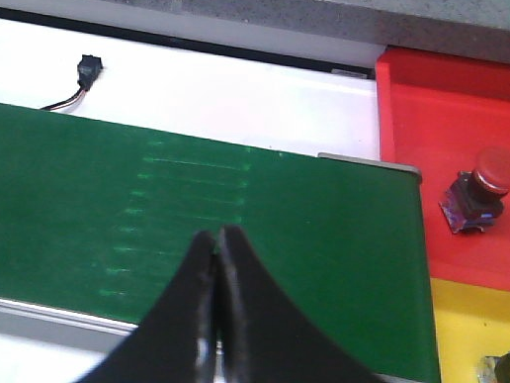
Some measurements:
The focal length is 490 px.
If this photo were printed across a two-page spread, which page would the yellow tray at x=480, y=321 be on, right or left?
right
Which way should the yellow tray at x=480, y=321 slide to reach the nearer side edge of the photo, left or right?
right
